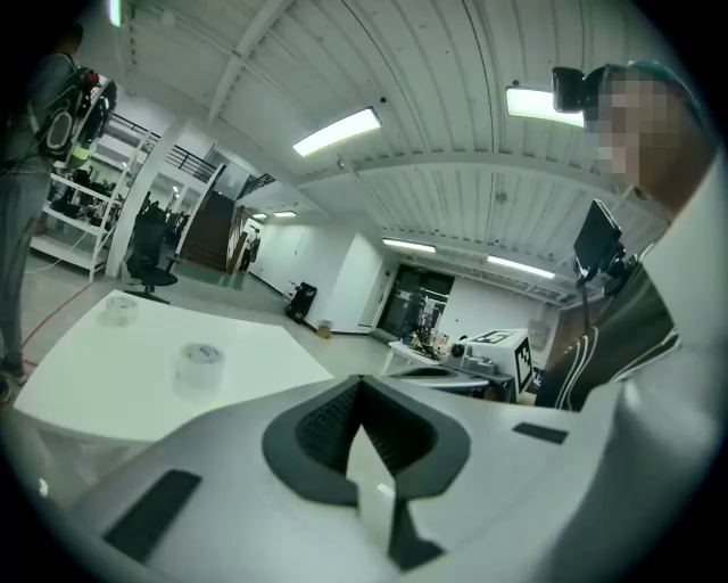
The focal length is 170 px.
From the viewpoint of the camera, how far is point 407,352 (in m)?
1.295

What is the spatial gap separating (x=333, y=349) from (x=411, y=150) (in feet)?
8.625

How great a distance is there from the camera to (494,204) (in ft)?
4.757

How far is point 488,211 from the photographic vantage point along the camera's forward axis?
1595mm

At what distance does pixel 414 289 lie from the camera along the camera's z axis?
3.904 metres

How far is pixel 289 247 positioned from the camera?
360.4 cm

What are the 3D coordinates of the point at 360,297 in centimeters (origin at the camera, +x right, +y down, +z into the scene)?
(-7.0, 10.9, 345.5)

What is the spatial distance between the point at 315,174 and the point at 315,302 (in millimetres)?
2047

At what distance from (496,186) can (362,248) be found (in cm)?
226.5

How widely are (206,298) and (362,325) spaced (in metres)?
2.948

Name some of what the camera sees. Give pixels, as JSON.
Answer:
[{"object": "tape", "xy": [200, 358]}]

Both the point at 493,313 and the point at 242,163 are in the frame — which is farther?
the point at 242,163

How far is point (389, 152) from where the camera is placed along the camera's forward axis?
140.0 centimetres

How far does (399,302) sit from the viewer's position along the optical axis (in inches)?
157.75

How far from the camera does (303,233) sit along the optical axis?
3.483 m

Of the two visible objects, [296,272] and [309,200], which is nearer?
[309,200]

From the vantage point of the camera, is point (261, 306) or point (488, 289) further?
point (488, 289)

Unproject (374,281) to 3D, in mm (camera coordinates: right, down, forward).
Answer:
(242, -227, 3650)
